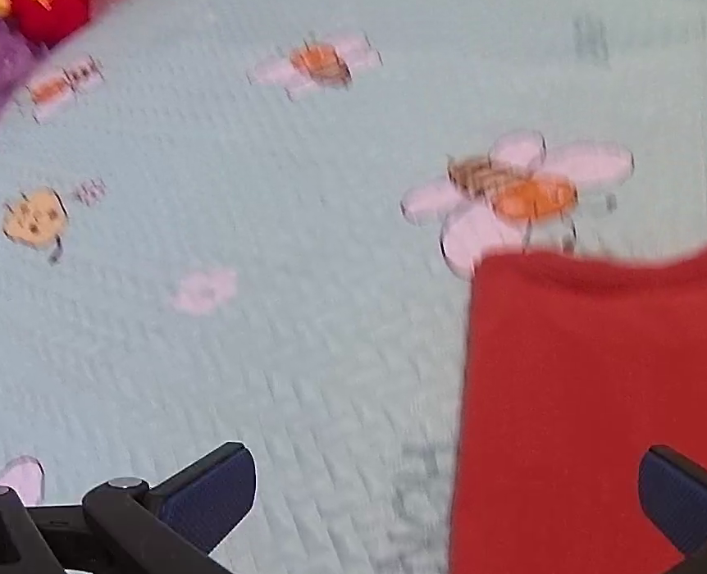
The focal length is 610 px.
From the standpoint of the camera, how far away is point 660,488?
4.33 inches

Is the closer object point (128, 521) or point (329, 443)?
point (128, 521)

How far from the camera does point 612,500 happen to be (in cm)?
28.0

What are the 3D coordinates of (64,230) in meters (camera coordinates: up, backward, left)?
(0.057, -0.562, 0.292)

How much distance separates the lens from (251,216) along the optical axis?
1.655 feet

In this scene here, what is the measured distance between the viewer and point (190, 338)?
17.14 inches

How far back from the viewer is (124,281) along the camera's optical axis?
0.49m

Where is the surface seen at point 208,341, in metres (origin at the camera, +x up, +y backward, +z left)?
(-0.038, -0.430, 0.105)

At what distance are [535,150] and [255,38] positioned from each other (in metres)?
0.42

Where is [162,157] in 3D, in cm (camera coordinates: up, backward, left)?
(13.2, -59.7, 19.8)

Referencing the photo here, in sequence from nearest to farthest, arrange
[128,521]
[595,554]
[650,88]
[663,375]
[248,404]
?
[128,521], [595,554], [663,375], [248,404], [650,88]

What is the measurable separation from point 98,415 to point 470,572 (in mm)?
281

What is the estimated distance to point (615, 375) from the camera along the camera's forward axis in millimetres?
323

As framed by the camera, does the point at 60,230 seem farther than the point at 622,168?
Yes

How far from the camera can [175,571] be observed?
0.236 ft

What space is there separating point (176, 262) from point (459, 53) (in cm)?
35.5

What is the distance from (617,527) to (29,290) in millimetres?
518

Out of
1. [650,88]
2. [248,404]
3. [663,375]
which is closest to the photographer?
[663,375]

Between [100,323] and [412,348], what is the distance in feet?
0.85

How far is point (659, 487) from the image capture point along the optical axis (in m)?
0.11

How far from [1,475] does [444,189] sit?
416 mm

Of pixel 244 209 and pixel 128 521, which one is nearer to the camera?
pixel 128 521

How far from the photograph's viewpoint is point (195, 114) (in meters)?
0.64
